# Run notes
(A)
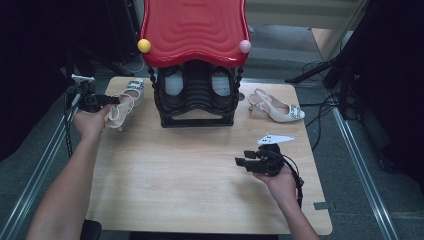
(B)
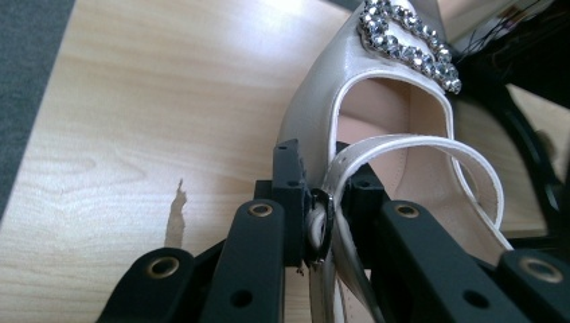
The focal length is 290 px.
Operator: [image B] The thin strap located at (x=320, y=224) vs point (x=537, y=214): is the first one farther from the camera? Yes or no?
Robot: no
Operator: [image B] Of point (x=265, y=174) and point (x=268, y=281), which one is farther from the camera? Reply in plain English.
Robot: My answer is point (x=265, y=174).
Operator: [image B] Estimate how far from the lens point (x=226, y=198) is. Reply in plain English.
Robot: Somewhere near 7.1 in.
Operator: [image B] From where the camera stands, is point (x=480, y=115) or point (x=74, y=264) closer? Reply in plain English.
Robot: It's point (x=74, y=264).
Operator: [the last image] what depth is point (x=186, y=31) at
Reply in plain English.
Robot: About 7.9 in.
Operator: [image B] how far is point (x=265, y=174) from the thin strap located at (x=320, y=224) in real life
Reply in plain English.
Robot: I get 4.5 in.
